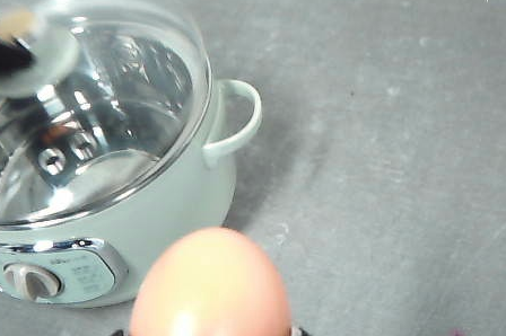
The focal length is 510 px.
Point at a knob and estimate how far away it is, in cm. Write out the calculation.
Pixel: (32, 281)
Endpoints: (4, 276), (59, 289)
Span in the image = sqrt((59 - 4)^2 + (289 - 276)^2) = 57 px
Physical span ≈ 3.9 cm
Depth = focal length * physical span / span in the image = 510 * 3.9 / 57 = 34.9 cm
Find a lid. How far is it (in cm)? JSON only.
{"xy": [54, 140], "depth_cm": 49.6}
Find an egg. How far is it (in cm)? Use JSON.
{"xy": [209, 330], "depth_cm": 11.1}
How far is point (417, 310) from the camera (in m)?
0.395
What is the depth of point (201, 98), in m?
0.367
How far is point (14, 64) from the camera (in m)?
0.333
